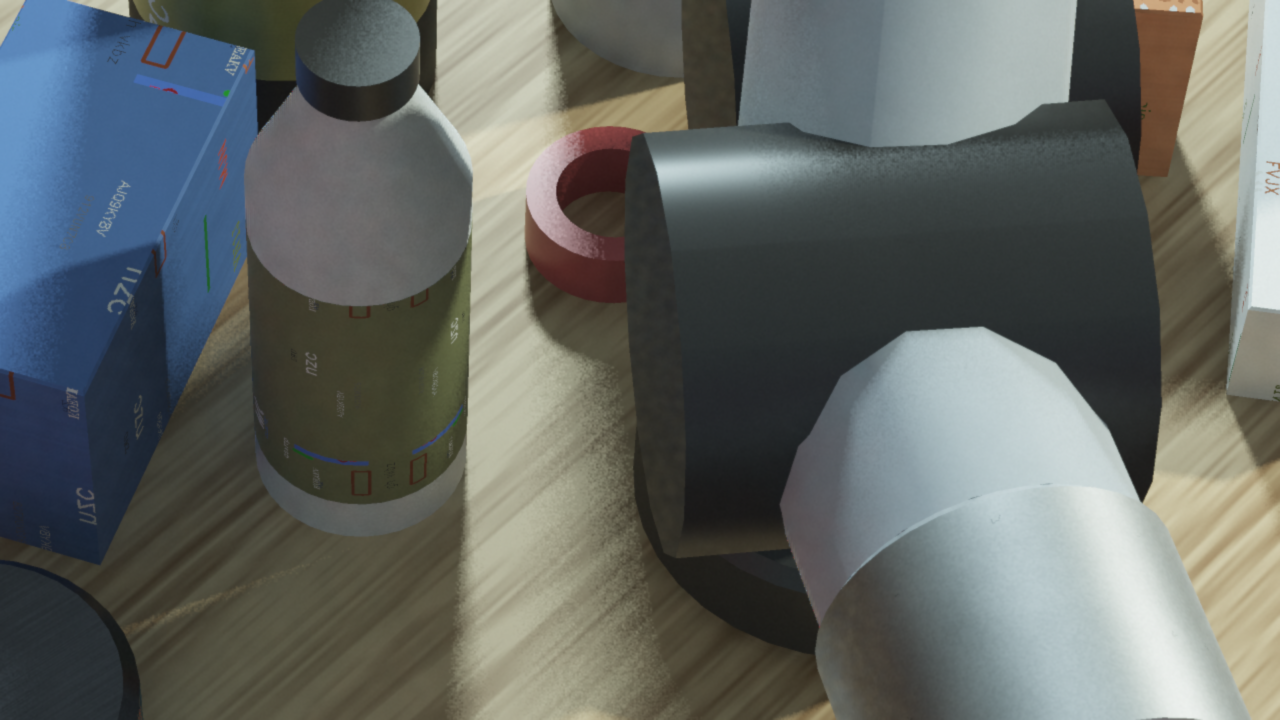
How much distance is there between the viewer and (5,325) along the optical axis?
1090mm

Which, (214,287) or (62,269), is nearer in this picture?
(62,269)

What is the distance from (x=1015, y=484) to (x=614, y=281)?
391 millimetres

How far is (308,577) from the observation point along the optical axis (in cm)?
114.0

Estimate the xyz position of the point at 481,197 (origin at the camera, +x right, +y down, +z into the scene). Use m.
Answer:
(-0.045, -0.046, 1.221)

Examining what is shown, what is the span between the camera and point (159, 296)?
1123mm

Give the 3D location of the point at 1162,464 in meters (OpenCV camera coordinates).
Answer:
(0.143, 0.029, 1.175)

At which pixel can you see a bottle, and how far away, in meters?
[359, 280], 1.060 meters

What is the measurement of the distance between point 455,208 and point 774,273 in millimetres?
241

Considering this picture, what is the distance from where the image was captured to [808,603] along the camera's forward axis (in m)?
1.11

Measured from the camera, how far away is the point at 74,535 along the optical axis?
3.708 feet

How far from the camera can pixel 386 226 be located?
41.42 inches

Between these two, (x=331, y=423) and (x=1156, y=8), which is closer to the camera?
(x=331, y=423)

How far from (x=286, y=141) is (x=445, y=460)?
4.92 inches

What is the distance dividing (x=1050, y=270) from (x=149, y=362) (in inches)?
14.11

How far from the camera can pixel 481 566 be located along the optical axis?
114.4 centimetres

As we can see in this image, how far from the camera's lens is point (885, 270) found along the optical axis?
32.96 inches

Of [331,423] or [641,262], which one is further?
[331,423]
